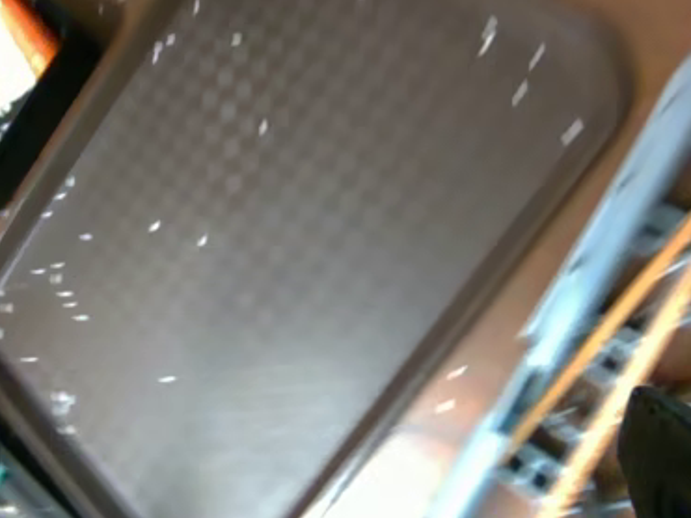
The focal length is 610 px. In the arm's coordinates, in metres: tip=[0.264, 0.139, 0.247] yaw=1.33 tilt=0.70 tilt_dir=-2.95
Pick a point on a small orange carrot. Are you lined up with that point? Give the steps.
Small orange carrot: pixel (34, 38)
Going straight down, the gripper lands at: (466, 370)
Offset right in the picture ≈ -0.298 m
Offset up in the picture ≈ 0.231 m
Picture right, in the arm's axes = (cos(yaw), sin(yaw)) = (cos(1.33), sin(1.33)) = (0.238, 0.971)
Picture up, in the arm's axes = (-sin(yaw), cos(yaw)) = (-0.971, 0.238)
Move = offset right × picture right + offset up × picture up = -0.298 × (0.238, 0.971) + 0.231 × (-0.971, 0.238) = (-0.295, -0.234) m
Target = tip + move = (0.264, 0.139) + (-0.295, -0.234) = (-0.031, -0.095) m
Distance to move = √((-0.295)² + (-0.234)²) = 0.377 m
Lined up (within 0.02 m)? 0.377 ≥ 0.02, so no
